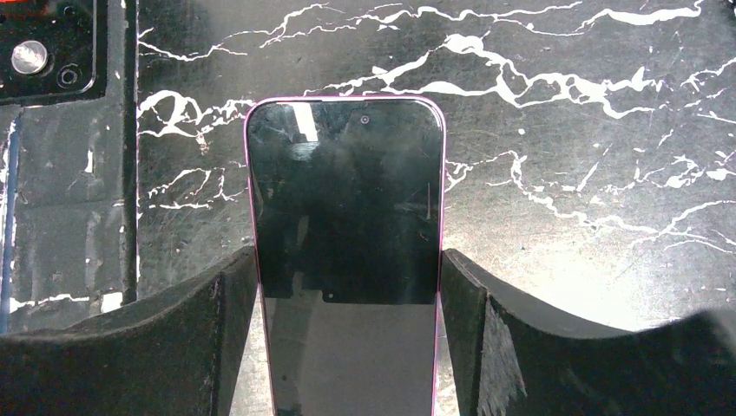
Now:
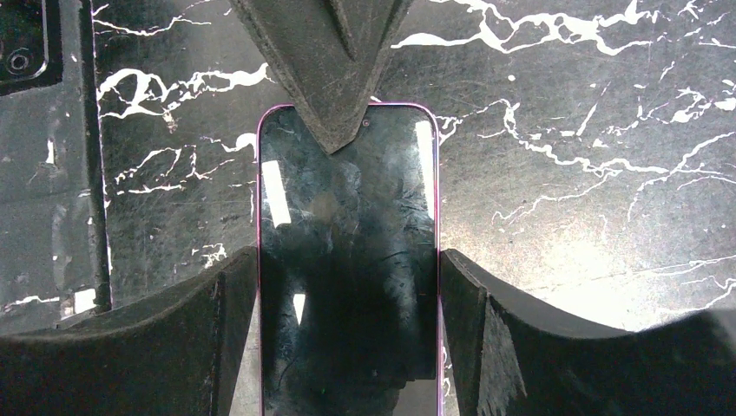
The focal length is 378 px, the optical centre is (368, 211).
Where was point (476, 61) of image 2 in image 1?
[490, 113]
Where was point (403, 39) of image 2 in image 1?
[424, 85]
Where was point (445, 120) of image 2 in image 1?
[457, 165]
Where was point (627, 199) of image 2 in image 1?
[617, 255]
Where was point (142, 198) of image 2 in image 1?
[172, 214]
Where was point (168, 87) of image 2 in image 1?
[203, 112]
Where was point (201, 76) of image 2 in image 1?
[234, 104]
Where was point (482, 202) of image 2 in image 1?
[483, 245]
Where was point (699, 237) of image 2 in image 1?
[680, 296]
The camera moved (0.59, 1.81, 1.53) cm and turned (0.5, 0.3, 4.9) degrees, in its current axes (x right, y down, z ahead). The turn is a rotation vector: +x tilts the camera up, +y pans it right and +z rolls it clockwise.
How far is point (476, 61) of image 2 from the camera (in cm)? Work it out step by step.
In image 1: (490, 113)
Lens distortion: small
With the camera's turn undone = (490, 113) rotated by (-0.5, -0.3, -4.9) degrees = (479, 107)
Parallax in y = 107 - 61 = 46 px
Pixels from centre = 107 - 211 = -104 px
Depth = (focal length · move down - pixels from centre · move ahead) / parallax = (378 · 1.81 - (-104) · 1.53) / 46 = (684.18 - (-159.12)) / 46 = 843.3 / 46 = 18.3 cm
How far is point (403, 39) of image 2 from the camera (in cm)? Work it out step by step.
In image 1: (424, 85)
Lens distortion: small
With the camera's turn undone = (424, 85) rotated by (-0.5, -0.3, -4.9) degrees = (411, 85)
Parallax in y = 85 - 39 = 46 px
Pixels from centre = 85 - 211 = -126 px
Depth = (focal length · move down - pixels from centre · move ahead) / parallax = (378 · 1.81 - (-126) · 1.53) / 46 = (684.18 - (-192.78)) / 46 = 876.96 / 46 = 19.1 cm
